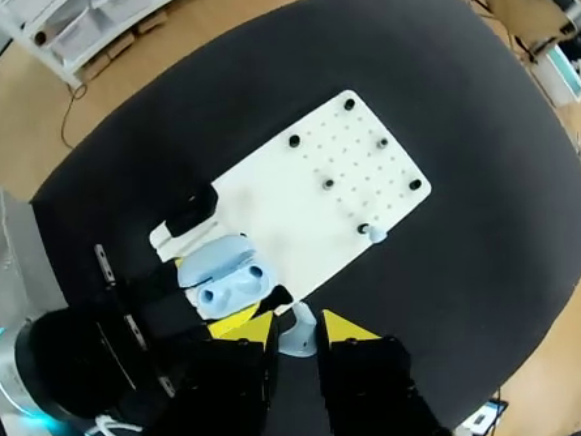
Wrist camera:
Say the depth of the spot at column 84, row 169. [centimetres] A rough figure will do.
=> About 31 centimetres
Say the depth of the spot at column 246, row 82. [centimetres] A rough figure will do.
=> About 31 centimetres
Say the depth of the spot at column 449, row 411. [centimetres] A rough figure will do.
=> About 27 centimetres
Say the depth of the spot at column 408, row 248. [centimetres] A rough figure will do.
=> About 29 centimetres
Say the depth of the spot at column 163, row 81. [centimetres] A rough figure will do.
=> About 32 centimetres
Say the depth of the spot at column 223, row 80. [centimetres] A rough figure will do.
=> About 31 centimetres
